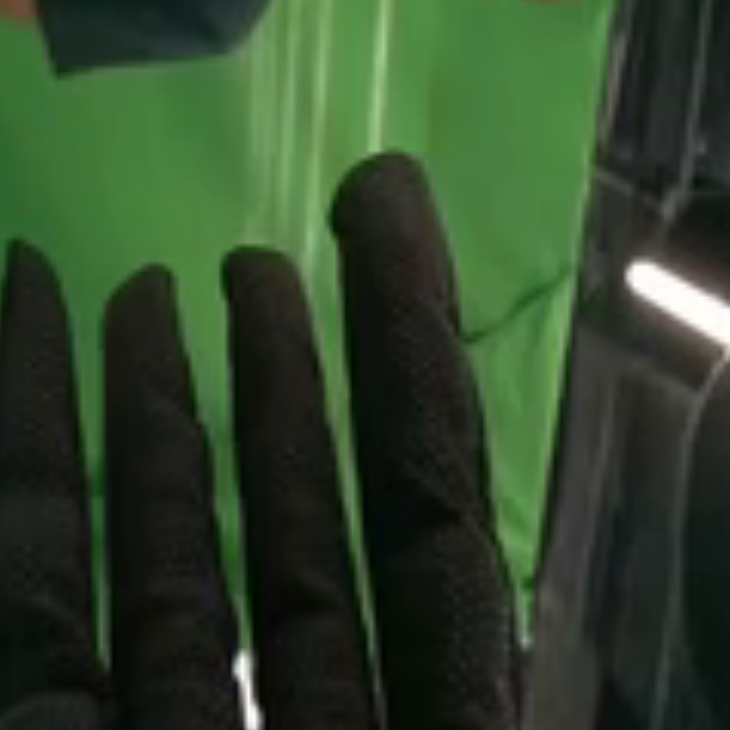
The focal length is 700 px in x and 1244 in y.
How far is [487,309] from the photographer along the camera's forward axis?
1.582 metres

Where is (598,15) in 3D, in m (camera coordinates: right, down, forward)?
(0.479, -0.411, 1.591)

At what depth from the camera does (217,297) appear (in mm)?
1439

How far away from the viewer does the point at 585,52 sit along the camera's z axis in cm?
158.8

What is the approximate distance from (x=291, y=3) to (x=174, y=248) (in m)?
0.368

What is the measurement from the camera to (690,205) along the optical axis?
2955 mm

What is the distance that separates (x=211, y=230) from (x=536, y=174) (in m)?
0.700

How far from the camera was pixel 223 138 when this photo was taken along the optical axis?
55.92 inches

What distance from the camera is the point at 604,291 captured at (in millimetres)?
3071

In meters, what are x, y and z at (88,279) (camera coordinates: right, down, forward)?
(-0.571, -0.102, 1.372)

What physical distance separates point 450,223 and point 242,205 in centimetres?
44.9

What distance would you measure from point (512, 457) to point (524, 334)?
15.7 cm

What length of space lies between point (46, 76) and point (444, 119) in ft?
2.709

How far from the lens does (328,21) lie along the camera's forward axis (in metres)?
1.456

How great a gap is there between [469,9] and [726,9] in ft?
5.559

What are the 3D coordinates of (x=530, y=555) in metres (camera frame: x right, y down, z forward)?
(0.371, 0.249, 1.667)

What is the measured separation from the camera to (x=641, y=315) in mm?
2881

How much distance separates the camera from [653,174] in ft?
10.059
